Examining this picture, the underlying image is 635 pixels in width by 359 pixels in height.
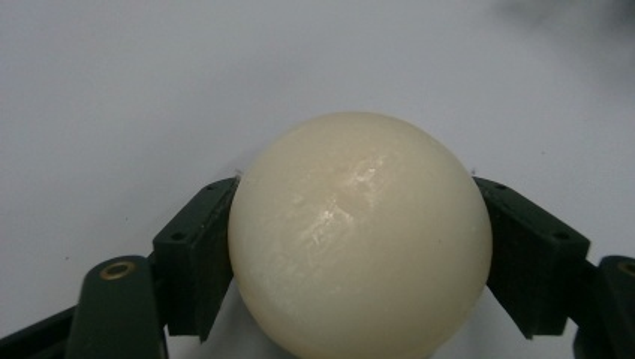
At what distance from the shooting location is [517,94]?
0.143 meters

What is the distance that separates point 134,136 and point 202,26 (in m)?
0.065

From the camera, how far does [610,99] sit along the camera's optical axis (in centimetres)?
14.4

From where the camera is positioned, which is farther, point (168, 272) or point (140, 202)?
point (140, 202)

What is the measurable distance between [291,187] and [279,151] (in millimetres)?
11

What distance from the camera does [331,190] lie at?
0.234 ft

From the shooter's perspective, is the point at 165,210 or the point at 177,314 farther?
the point at 165,210

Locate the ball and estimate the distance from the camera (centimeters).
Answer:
(360, 234), 6.7 centimeters

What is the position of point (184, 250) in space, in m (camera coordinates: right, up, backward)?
(-0.026, -0.014, -0.065)

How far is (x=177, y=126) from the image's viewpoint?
5.05 inches

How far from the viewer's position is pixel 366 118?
0.269 feet

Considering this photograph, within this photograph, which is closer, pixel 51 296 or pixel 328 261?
pixel 328 261

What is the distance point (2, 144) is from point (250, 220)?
117 mm

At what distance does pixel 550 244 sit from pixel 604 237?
2.97 inches

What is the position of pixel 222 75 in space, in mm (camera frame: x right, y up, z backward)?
(-41, 45, -140)

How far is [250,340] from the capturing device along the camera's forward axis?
0.319 ft

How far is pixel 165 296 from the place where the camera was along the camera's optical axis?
67 mm

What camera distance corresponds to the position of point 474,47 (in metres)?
0.155
